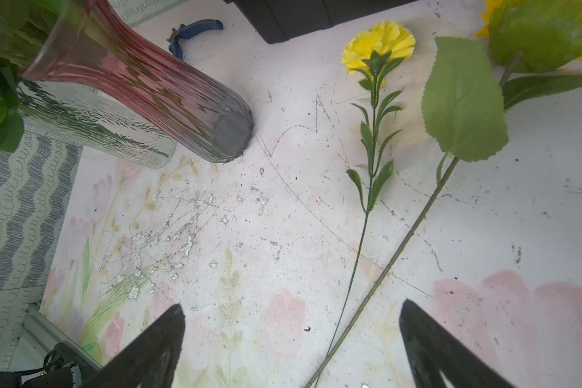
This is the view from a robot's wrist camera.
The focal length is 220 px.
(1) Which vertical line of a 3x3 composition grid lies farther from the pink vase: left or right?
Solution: right
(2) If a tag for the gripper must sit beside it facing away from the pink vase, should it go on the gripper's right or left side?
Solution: right
